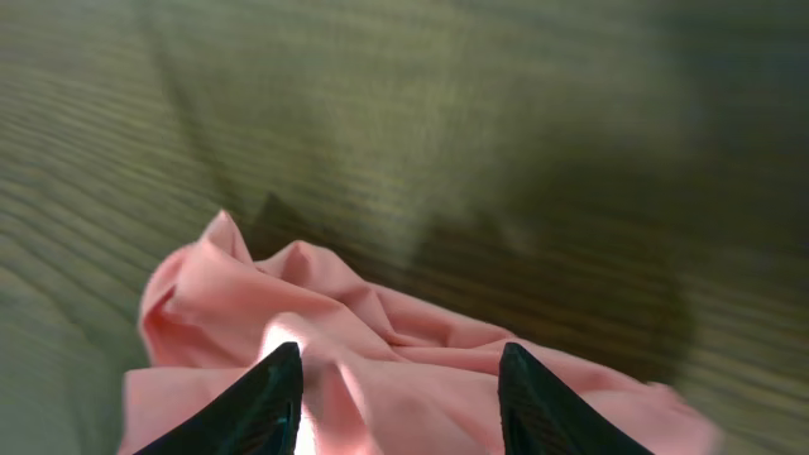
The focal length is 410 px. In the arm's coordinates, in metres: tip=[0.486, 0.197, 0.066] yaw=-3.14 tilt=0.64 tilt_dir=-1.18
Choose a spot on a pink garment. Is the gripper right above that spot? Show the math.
Pink garment: at (400, 355)
Going straight down, the gripper lands at: (449, 340)
Gap right in the picture ≈ -0.019 m
Gap up in the picture ≈ -0.006 m
Picture right, in the arm's axes = (cos(yaw), sin(yaw)) = (cos(-3.14), sin(-3.14)) = (-1.000, -0.002)
Picture up, in the arm's axes = (-sin(yaw), cos(yaw)) = (0.002, -1.000)
Move = gap right · picture right + gap up · picture up = -0.019 · (-1.000, -0.002) + (-0.006) · (0.002, -1.000) = (0.019, 0.006) m
Target = tip + move = (0.486, 0.197) + (0.019, 0.006) = (0.505, 0.203) m
Distance to move = √(0.019² + 0.006²) = 0.01992 m
Lined up (within 0.02 m)? 0.01992 < 0.02, so yes
